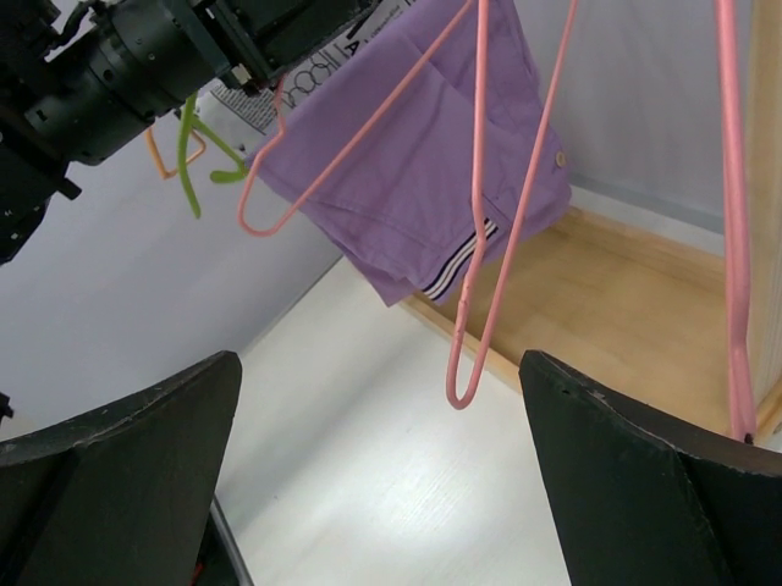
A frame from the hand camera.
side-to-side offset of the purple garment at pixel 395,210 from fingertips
0.9 cm right

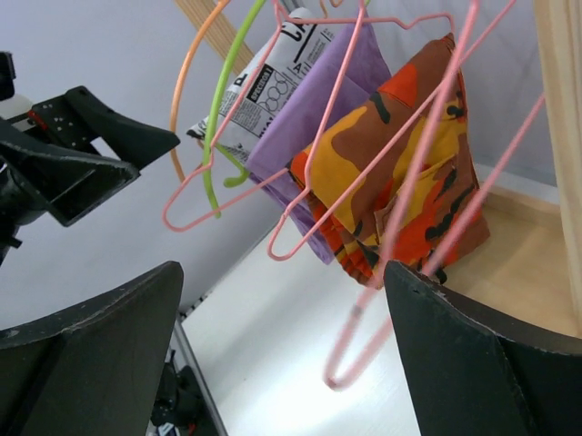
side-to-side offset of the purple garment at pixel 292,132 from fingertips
0.6 cm right

